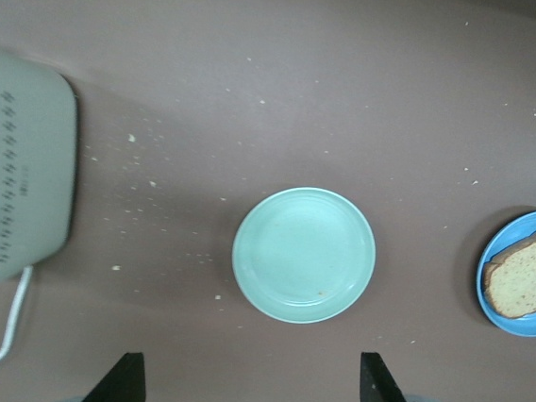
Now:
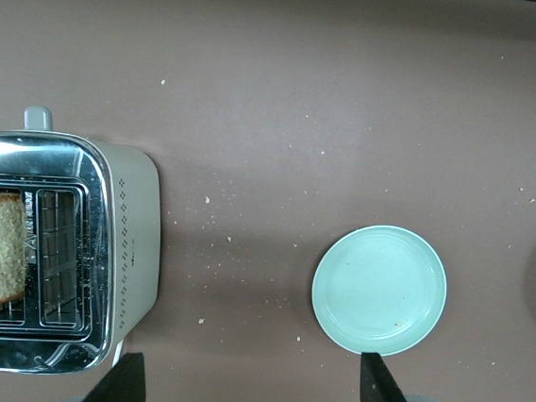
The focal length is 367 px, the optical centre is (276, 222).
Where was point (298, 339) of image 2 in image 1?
[218, 297]
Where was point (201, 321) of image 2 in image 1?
[116, 268]
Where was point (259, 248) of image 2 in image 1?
[184, 198]
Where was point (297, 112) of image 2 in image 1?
[239, 53]
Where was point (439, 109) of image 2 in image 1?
[392, 71]
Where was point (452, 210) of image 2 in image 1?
[392, 182]
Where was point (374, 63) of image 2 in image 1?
[329, 9]
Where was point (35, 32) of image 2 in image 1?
out of view
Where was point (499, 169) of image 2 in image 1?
[446, 145]
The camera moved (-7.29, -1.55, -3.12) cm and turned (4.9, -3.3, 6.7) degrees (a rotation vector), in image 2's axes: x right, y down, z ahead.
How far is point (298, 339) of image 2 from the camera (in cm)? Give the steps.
Match in image 1: (218, 297)
Lens distortion: small
Corrected for the turn = (218, 297) rotated by (-4.9, 3.3, -6.7) degrees = (250, 335)
Parallax in x = 250 - 298 = -48 px
Pixels from centre = 250 - 276 = -26 px
Depth = (focal length * move right - pixels from centre * move ahead) / parallax = (367 * (-7.29) - (-26) * (-3.12)) / (-48) = (-2675.43 - 81.12) / (-48) = -2756.55 / (-48) = 57.4 cm
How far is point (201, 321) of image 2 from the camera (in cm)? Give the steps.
Match in image 1: (116, 268)
Lens distortion: small
Corrected for the turn = (116, 268) rotated by (-4.9, 3.3, -6.7) degrees = (146, 316)
Parallax in x = 146 - 201 = -55 px
Pixels from centre = 146 - 276 = -130 px
Depth = (focal length * move right - pixels from centre * move ahead) / parallax = (367 * (-7.29) - (-130) * (-3.12)) / (-55) = (-2675.43 - 405.6) / (-55) = -3081.03 / (-55) = 56.0 cm
